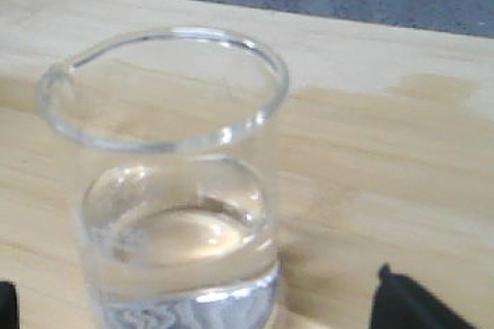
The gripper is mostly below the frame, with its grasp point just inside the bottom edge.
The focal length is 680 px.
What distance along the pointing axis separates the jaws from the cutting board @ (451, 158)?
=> 92 millimeters.
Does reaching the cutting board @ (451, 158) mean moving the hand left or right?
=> Right.
